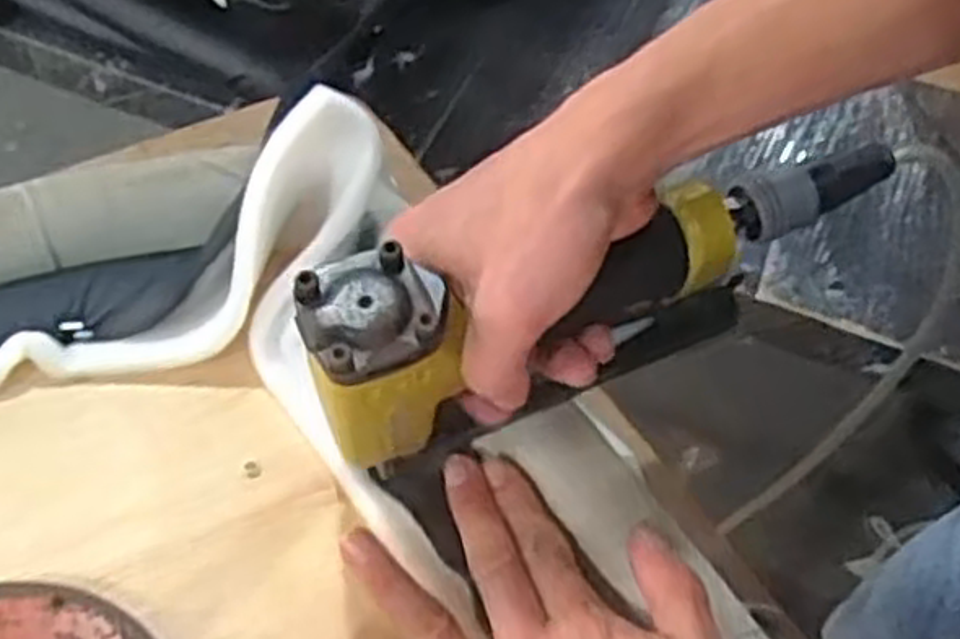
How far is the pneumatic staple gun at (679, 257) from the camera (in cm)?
44.3
